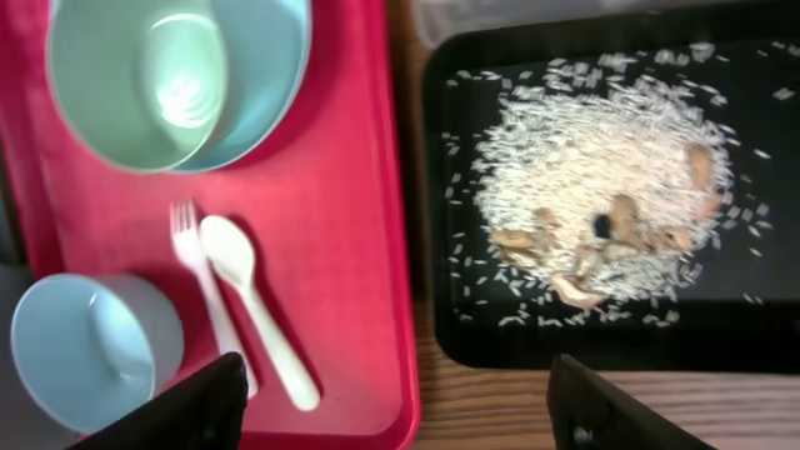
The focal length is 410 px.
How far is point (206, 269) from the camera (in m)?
0.296
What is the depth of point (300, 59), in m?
0.246
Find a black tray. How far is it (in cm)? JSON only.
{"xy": [734, 335], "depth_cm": 24.2}
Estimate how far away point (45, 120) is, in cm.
31.0
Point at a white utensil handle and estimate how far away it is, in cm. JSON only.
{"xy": [290, 368], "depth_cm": 29.4}
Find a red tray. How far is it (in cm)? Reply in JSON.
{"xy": [309, 193], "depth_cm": 27.9}
